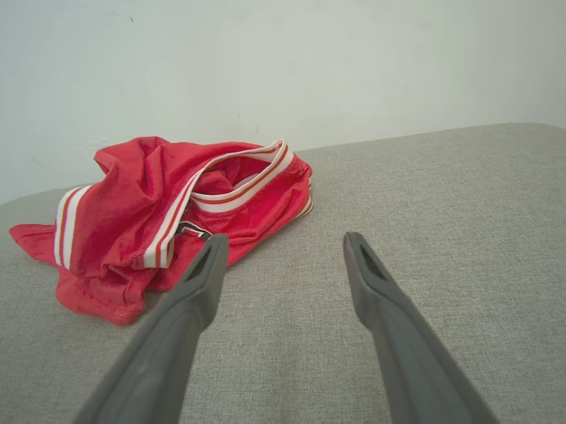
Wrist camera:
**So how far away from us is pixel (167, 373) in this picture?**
6.3 centimeters or so.

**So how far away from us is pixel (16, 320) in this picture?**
25.6 centimeters or so.

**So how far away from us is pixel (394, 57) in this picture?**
56.9 centimeters or so.

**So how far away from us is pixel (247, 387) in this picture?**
17.2 centimeters or so.

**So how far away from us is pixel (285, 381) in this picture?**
17.0 centimeters or so.

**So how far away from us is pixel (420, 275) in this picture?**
20.7 centimeters or so.

